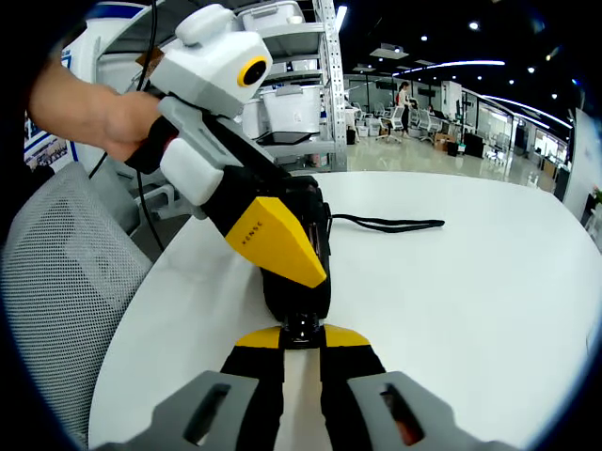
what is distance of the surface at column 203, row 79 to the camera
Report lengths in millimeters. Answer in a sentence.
The surface at column 203, row 79 lies at roughly 76 mm from the camera.
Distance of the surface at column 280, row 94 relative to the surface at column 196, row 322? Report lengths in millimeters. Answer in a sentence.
The straight-line distance between the surface at column 196, row 322 and the surface at column 280, row 94 is 982 mm.
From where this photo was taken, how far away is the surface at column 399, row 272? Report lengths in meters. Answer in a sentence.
From where the picture was taken, the surface at column 399, row 272 is about 0.168 m away.
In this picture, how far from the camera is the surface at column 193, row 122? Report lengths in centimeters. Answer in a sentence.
The camera sees the surface at column 193, row 122 at a depth of 8.8 cm.
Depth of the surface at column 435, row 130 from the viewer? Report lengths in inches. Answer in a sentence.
Measured from the camera, the surface at column 435, row 130 is 142.5 in away.
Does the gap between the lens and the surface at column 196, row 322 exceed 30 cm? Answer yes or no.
no
